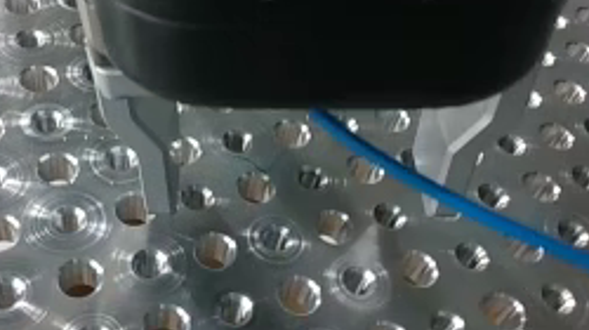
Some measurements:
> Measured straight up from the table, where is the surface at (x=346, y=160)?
0.0 cm
